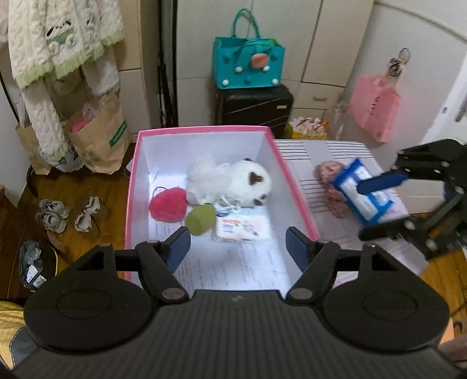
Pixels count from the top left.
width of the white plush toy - 6.2 cm
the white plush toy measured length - 12.1 cm
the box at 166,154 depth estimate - 34.4 cm
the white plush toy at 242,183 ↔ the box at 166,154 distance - 13.5 cm
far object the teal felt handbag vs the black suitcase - the black suitcase
